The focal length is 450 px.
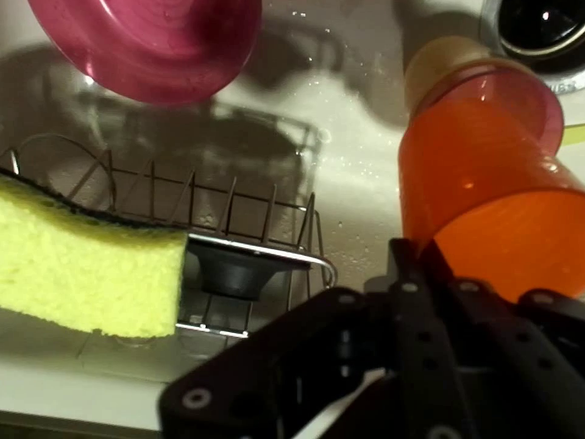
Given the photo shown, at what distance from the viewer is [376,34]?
0.945 ft

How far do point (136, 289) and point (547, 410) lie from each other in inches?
6.89

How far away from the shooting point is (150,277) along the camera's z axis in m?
0.201

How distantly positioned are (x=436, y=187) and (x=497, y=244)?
0.170 ft

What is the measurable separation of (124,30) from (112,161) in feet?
0.301

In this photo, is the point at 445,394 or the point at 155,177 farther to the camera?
the point at 155,177

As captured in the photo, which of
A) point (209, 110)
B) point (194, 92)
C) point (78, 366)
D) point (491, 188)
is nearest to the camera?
point (491, 188)

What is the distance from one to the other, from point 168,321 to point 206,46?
6.91 inches

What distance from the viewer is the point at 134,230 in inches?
7.69

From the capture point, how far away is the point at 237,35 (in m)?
0.282

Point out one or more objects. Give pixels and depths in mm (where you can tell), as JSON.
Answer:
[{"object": "pink bowl", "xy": [148, 49], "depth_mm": 297}, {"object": "wire caddy", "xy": [252, 247]}, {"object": "yellow sponge", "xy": [57, 256], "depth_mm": 194}, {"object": "orange cup", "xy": [478, 164], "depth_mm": 150}, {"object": "drain", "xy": [551, 27], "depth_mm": 290}]

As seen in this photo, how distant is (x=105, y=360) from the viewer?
23.3cm

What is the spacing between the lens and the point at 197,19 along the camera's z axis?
28.5 centimetres

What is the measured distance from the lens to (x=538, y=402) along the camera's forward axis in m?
0.074

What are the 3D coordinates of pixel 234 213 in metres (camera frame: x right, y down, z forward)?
(-0.044, -0.005, 0.349)

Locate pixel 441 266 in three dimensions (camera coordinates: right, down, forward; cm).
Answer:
(4.7, 1.5, 13.9)

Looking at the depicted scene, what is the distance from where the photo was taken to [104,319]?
222 mm

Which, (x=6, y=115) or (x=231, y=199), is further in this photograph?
(x=231, y=199)
